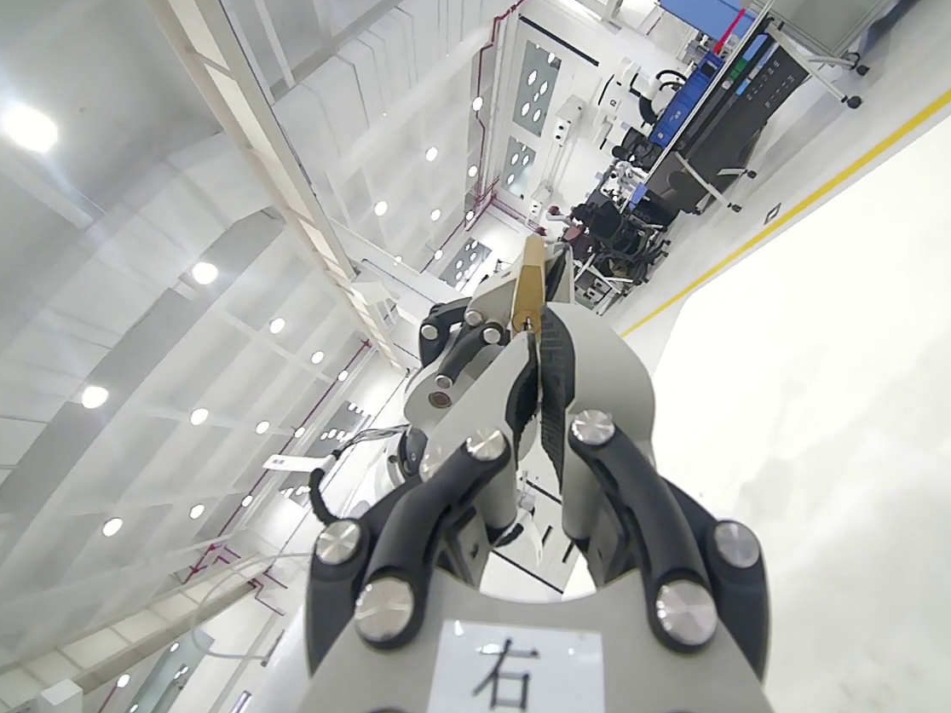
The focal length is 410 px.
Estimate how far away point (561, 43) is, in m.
5.584
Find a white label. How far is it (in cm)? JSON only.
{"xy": [496, 675], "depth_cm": 5.1}
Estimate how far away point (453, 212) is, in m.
7.046
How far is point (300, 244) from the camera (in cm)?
479.7
